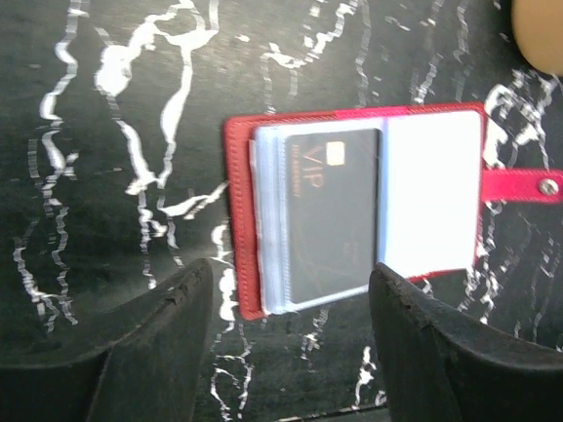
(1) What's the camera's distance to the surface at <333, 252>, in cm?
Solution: 21.8 cm or so.
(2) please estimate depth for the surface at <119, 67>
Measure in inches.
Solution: It's 6.9 in away.
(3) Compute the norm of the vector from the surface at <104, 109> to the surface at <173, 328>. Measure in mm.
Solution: ~116 mm
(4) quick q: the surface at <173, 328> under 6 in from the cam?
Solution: Yes.
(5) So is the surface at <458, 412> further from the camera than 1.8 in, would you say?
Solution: Yes.
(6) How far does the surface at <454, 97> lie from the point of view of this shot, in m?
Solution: The surface at <454, 97> sits about 0.242 m away.
